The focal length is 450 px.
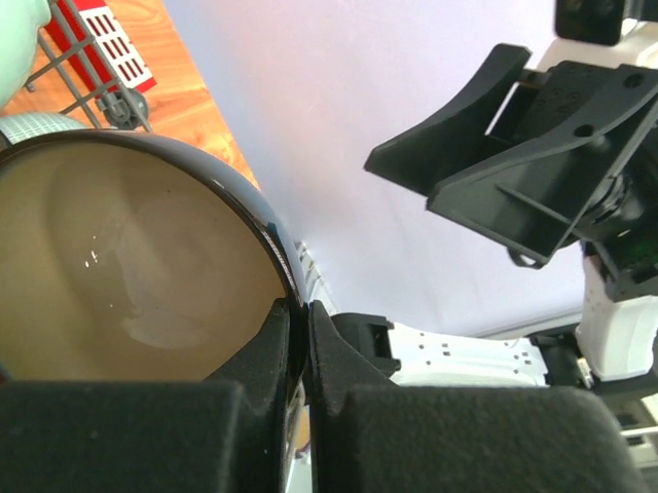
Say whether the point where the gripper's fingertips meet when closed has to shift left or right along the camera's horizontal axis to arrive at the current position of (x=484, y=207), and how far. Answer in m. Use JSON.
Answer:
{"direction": "right", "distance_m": 0.082}

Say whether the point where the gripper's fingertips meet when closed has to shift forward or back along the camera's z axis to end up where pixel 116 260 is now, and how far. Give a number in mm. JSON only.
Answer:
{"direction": "forward", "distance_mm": 32}

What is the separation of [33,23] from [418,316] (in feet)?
2.350

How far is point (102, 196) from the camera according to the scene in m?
0.160

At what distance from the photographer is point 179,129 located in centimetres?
52.7

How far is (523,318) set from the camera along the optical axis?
0.794m

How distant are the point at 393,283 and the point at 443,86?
1.100 ft

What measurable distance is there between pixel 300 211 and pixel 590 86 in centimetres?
55.0

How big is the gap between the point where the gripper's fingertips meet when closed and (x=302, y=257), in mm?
618

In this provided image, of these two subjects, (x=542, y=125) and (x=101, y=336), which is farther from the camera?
(x=542, y=125)

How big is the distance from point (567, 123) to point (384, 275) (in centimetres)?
58.7

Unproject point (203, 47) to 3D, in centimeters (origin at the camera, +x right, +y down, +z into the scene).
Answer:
(-18.9, -29.8, 65.4)

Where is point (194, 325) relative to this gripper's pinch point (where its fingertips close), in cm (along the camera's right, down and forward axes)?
(-4.7, 1.3, 3.7)

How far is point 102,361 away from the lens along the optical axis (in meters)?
0.186

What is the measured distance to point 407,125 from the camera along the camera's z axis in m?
0.675

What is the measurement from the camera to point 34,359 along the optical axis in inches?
6.69

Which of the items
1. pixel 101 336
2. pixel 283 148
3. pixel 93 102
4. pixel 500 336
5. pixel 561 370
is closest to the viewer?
pixel 101 336

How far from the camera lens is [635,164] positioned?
0.292 m

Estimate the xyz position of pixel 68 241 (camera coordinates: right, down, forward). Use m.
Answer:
(-0.104, -0.002, 0.169)

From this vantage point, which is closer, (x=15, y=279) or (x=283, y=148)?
(x=15, y=279)

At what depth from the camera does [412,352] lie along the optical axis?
47.4cm

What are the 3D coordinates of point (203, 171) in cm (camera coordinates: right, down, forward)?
(-3.6, -2.1, 12.3)

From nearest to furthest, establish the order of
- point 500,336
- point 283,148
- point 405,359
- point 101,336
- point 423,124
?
1. point 101,336
2. point 423,124
3. point 405,359
4. point 283,148
5. point 500,336

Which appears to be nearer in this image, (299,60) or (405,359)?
(405,359)

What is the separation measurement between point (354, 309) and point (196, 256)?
26.34 inches

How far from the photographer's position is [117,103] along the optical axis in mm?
302

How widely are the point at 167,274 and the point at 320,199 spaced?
0.567 m
